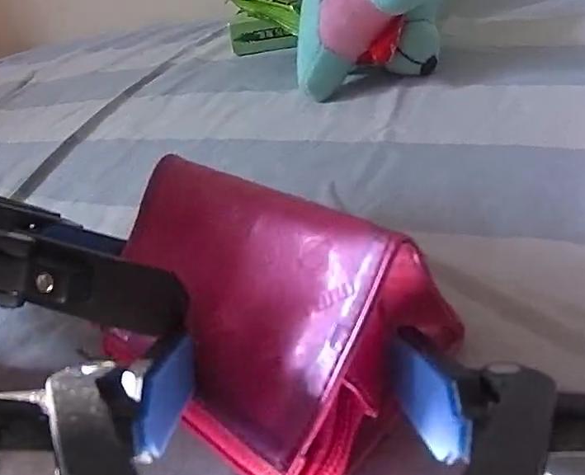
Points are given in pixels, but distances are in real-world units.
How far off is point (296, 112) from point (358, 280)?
Roughly 20.5 cm in a straight line.
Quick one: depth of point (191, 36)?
I'd say 49.8 cm.
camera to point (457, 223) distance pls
Roughly 20.5 cm.
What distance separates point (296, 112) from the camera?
Roughly 31.1 cm from the viewpoint.
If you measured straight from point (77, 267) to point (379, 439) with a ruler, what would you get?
Just about 7.9 cm.
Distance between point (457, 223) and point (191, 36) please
approx 36.6 cm
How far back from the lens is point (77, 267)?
Its depth is about 13.4 cm.
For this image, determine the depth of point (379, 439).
That's 13.5 cm.
